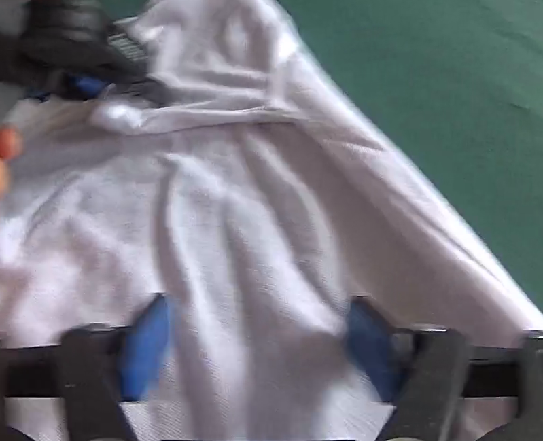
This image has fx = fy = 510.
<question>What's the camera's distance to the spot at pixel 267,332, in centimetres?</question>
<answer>The estimated depth of the spot at pixel 267,332 from the camera is 14.6 centimetres.</answer>
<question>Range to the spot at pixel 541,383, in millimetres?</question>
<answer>The estimated depth of the spot at pixel 541,383 from the camera is 71 millimetres.</answer>
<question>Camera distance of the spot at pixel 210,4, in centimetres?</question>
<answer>The camera sees the spot at pixel 210,4 at a depth of 35.5 centimetres.</answer>
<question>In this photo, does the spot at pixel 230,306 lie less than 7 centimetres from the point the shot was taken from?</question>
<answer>no</answer>
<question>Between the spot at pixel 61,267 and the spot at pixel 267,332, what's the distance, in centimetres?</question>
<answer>As the crow flies, the spot at pixel 61,267 to the spot at pixel 267,332 is 8.6 centimetres.</answer>
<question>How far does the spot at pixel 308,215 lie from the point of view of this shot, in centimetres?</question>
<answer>Measured from the camera, the spot at pixel 308,215 is 17.9 centimetres away.</answer>
